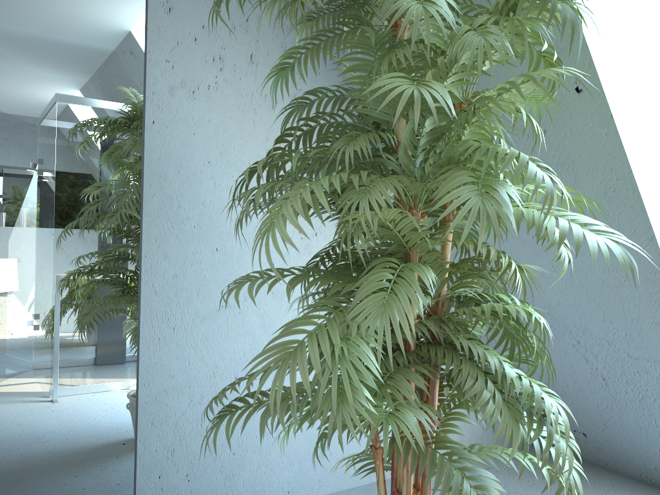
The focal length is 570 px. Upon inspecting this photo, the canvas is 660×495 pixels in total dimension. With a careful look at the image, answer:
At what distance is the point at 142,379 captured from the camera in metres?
2.09

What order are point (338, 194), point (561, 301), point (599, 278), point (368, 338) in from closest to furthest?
point (368, 338) → point (338, 194) → point (599, 278) → point (561, 301)

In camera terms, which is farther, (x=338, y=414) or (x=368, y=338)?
(x=368, y=338)

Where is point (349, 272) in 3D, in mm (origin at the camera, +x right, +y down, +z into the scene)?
(53, 68, 1538)

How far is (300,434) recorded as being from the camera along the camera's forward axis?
8.07 feet

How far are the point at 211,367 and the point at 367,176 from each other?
4.37 ft

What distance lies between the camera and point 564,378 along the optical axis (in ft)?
8.91

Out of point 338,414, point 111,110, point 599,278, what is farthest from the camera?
point 599,278

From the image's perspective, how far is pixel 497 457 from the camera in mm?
1385

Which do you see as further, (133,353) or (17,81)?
(133,353)

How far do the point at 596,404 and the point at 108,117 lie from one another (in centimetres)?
243

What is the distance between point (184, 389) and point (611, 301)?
5.50ft

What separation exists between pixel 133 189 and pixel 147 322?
0.49 m

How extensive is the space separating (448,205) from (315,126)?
40cm

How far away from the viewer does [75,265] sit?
6.46ft

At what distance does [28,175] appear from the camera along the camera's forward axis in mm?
1888

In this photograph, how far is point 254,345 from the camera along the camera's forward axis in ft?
7.65

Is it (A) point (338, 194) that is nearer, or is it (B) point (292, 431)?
(A) point (338, 194)

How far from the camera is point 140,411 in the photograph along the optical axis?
6.83 ft

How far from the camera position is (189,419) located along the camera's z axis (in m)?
2.19

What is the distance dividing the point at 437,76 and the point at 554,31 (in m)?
0.70

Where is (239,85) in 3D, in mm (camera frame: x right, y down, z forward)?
(-361, -646, 2278)

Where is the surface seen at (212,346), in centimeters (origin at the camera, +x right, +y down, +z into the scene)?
(-46, 39, 223)
